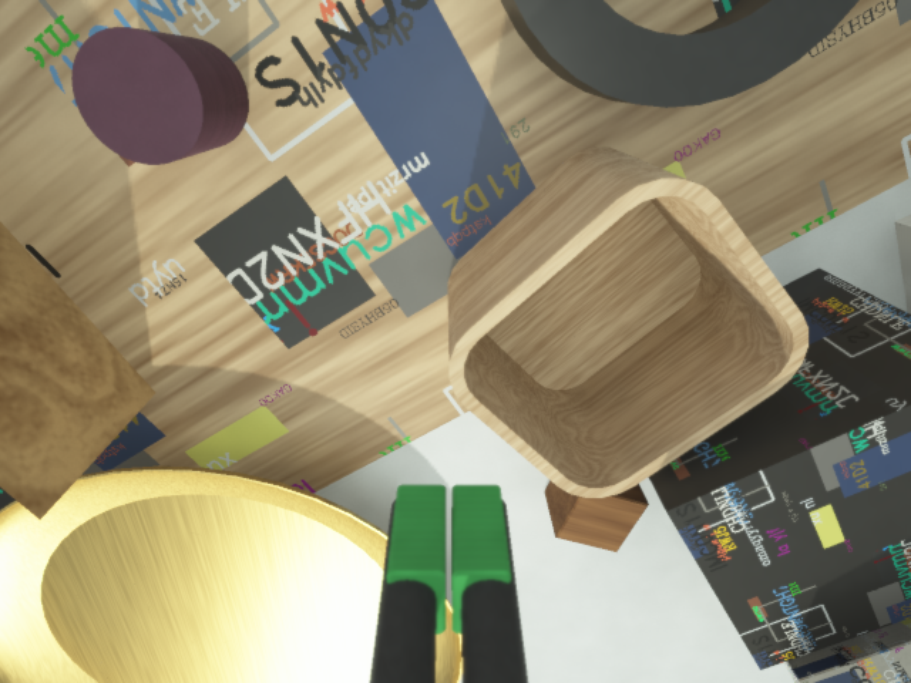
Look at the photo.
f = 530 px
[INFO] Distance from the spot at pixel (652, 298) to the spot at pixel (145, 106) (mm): 182
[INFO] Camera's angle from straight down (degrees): 27
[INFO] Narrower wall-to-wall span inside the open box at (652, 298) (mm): 72
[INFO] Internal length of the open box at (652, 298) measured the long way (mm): 80
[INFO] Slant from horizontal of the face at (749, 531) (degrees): 0
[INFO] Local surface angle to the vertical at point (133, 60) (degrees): 90
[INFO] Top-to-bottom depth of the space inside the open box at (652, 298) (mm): 61
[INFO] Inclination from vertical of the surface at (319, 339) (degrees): 90
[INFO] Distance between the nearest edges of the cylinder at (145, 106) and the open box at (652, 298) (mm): 89
